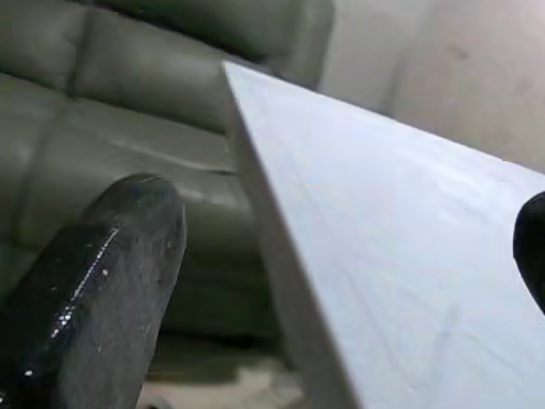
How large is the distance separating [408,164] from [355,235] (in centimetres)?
31.2

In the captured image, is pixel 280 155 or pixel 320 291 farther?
pixel 280 155

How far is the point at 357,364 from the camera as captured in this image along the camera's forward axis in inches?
11.17

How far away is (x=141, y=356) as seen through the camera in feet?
0.286

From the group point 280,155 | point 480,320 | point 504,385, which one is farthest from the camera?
point 280,155

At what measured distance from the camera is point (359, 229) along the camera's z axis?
1.477ft

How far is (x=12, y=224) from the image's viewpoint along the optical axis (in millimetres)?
955

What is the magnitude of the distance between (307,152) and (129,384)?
1.723 ft

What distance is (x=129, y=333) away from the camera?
0.080 m

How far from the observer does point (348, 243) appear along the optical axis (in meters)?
0.417

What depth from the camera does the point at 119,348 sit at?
0.249 feet

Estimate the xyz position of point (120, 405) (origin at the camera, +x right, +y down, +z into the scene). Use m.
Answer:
(-0.021, 0.028, 0.079)

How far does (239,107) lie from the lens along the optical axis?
2.137 ft

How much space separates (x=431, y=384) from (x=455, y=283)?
0.492ft

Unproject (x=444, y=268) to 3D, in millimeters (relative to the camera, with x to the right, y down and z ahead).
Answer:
(143, 53, 445)

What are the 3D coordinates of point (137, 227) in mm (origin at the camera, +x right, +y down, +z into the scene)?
(-20, 3, 83)

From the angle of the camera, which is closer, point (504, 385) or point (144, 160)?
point (504, 385)

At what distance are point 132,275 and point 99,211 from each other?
0.046 ft

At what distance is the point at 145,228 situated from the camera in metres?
0.086

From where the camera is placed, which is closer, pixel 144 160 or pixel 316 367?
pixel 316 367

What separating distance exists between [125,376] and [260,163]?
43.6cm

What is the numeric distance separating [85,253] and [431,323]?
0.314 meters

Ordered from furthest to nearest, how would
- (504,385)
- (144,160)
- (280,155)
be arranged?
(144,160), (280,155), (504,385)
